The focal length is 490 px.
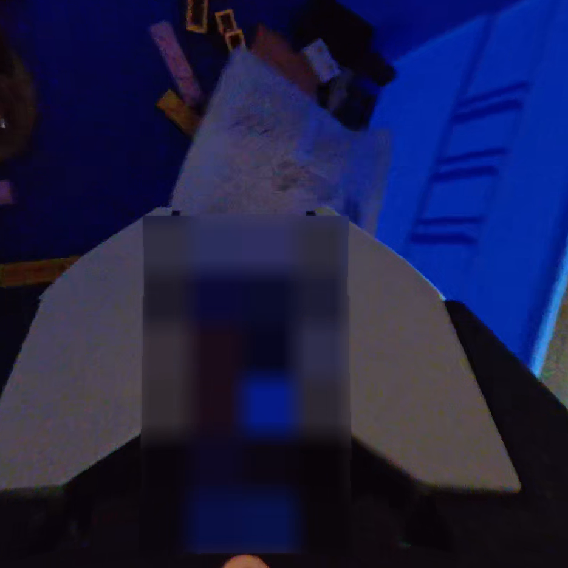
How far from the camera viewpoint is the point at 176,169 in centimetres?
18.3

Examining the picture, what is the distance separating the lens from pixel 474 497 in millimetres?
66

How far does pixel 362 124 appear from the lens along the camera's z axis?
0.700 ft

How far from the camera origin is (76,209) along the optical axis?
17.0 cm

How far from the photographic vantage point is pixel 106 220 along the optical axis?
0.174 meters

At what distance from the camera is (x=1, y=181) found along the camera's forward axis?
15.4 cm

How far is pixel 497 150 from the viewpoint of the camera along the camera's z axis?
0.155 m

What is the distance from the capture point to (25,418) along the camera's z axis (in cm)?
6.9
